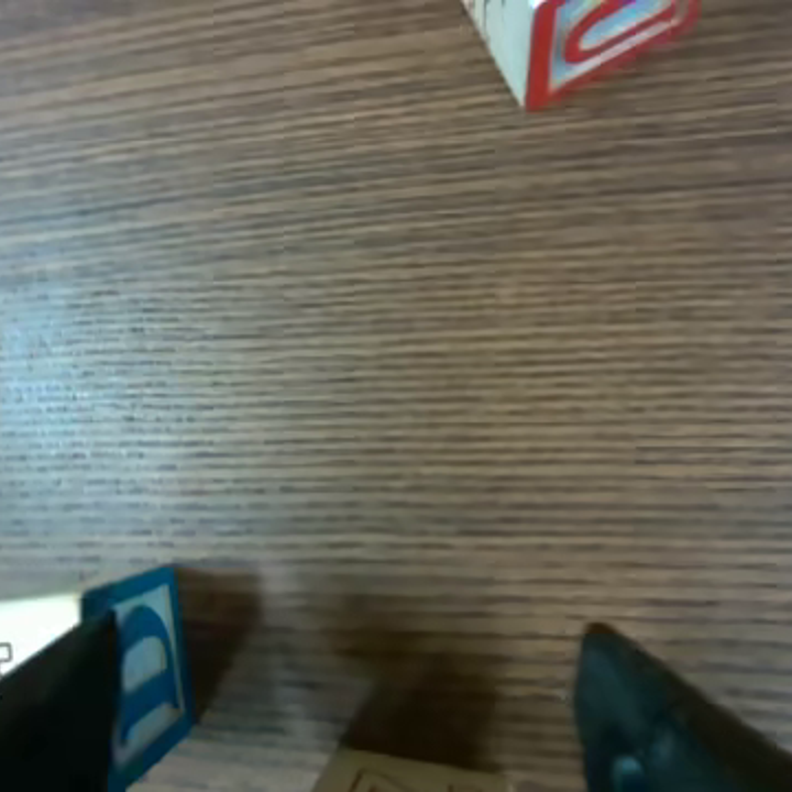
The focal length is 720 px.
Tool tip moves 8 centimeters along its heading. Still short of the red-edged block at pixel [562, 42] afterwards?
No

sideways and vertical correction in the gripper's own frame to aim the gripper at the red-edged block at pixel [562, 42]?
3.2 centimeters right / 7.5 centimeters up

